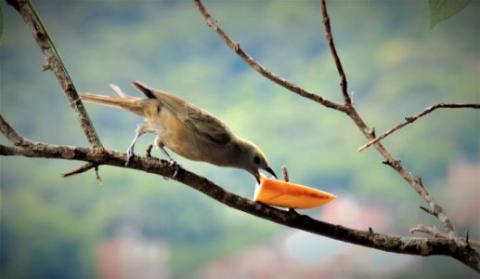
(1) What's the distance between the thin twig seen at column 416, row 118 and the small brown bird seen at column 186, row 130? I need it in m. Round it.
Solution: approx. 0.21 metres
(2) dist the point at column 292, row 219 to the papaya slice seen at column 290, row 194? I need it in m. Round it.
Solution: approx. 0.02 metres
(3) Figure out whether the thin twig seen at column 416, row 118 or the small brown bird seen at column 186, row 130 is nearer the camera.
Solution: the thin twig
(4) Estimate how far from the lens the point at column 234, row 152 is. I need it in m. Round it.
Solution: approx. 0.69 metres
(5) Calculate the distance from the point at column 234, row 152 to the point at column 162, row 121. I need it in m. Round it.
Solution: approx. 0.07 metres
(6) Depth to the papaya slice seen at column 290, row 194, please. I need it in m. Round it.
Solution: approx. 0.56 metres
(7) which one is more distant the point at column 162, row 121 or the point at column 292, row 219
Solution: the point at column 162, row 121
